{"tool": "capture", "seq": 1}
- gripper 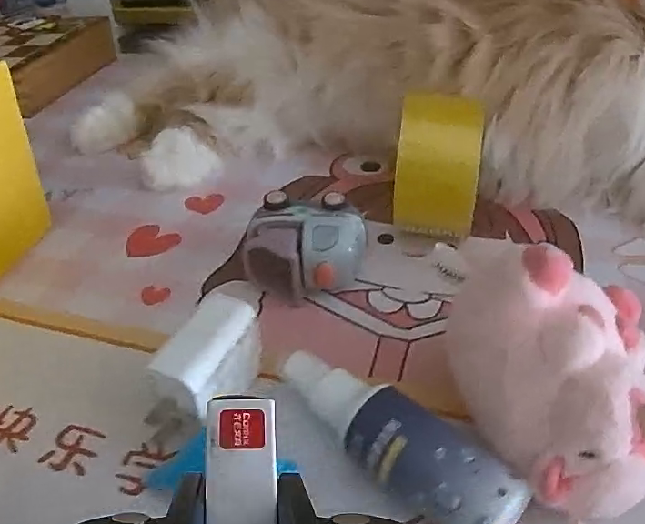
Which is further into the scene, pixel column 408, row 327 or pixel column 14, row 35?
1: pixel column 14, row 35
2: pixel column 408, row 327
1
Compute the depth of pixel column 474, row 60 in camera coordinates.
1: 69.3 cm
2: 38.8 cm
2
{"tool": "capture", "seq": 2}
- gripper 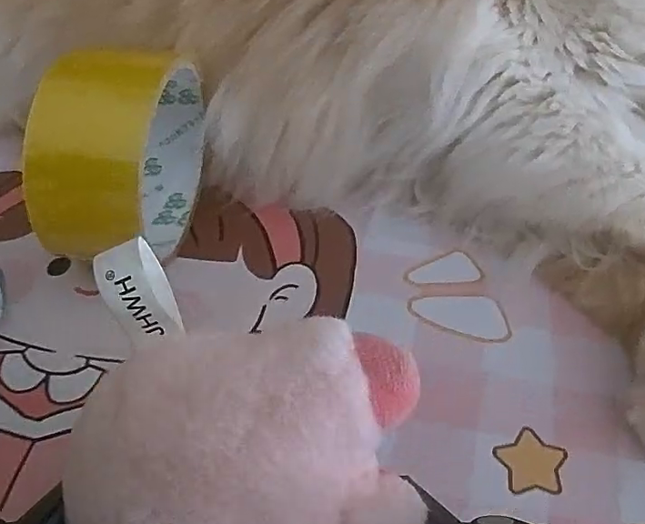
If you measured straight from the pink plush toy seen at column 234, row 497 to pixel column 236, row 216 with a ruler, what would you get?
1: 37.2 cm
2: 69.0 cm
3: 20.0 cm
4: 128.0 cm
3
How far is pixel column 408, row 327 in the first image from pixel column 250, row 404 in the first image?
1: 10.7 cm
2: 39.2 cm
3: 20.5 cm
3
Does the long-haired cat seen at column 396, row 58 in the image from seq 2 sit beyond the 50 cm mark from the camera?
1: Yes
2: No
2
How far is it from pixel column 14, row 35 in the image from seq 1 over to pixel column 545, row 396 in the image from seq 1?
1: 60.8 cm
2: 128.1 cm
1
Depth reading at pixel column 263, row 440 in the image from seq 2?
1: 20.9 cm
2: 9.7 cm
2
